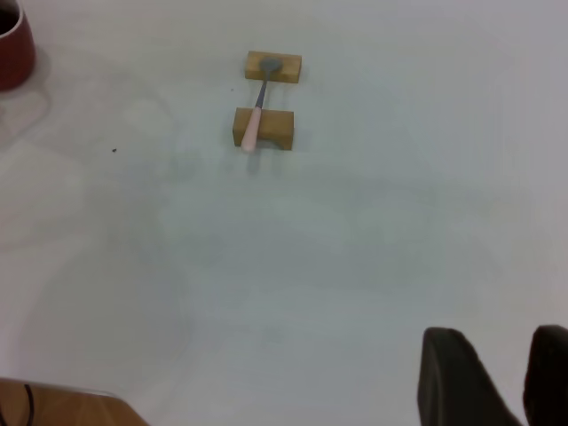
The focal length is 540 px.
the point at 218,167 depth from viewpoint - 50 centimeters
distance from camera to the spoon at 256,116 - 49 centimeters
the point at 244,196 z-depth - 48 centimeters
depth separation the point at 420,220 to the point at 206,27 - 10 centimeters
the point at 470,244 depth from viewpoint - 46 centimeters
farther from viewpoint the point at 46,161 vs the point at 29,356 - the point at 46,161
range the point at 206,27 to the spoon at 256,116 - 15 centimeters
